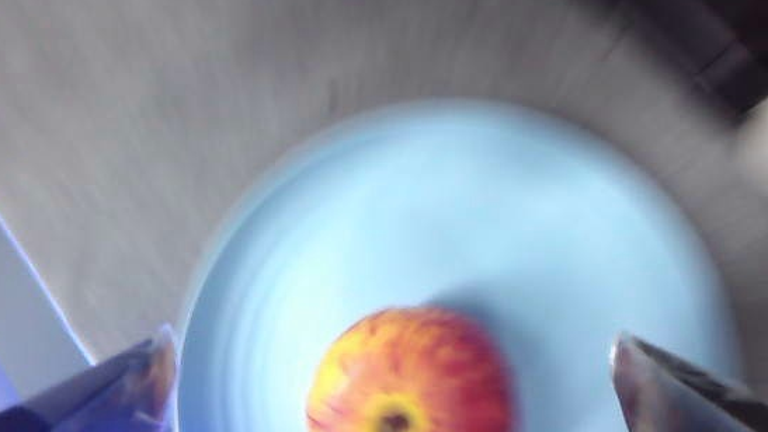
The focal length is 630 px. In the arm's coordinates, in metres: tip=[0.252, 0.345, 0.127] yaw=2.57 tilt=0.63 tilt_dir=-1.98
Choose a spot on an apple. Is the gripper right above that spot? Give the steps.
Apple: at (410, 411)
Spot straight below the gripper: (414, 359)
Error right in the picture: about -0.002 m
Error up in the picture: about -0.014 m
Picture right, in the arm's axes = (cos(yaw), sin(yaw)) = (cos(2.57), sin(2.57)) = (-0.841, 0.541)
Picture up, in the arm's axes = (-sin(yaw), cos(yaw)) = (-0.541, -0.841)
Move = error right * picture right + error up * picture up = -0.002 * (-0.841, 0.541) + (-0.014) * (-0.541, -0.841) = (0.009, 0.011) m
Goal = tip + move = (0.252, 0.345) + (0.009, 0.011) = (0.261, 0.356) m
Length of the move = sqrt(0.009^2 + 0.011^2) = 0.014 m
Lined up (within 0.02 m)? 0.014 < 0.02, so yes
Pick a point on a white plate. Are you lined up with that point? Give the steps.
White plate: at (479, 208)
Spot straight below the gripper: (414, 359)
Error right in the picture: about 0.021 m
Error up in the picture: about 0.062 m
Picture right, in the arm's axes = (cos(yaw), sin(yaw)) = (cos(2.57), sin(2.57)) = (-0.841, 0.541)
Picture up, in the arm's axes = (-sin(yaw), cos(yaw)) = (-0.541, -0.841)
Move = error right * picture right + error up * picture up = 0.021 * (-0.841, 0.541) + 0.062 * (-0.541, -0.841) = (-0.051, -0.041) m
Goal = tip + move = (0.252, 0.345) + (-0.051, -0.041) = (0.201, 0.304) m
Length of the move = sqrt((-0.051)^2 + (-0.041)^2) = 0.065 m
Lined up (within 0.02 m)? 0.065 >= 0.02, so no
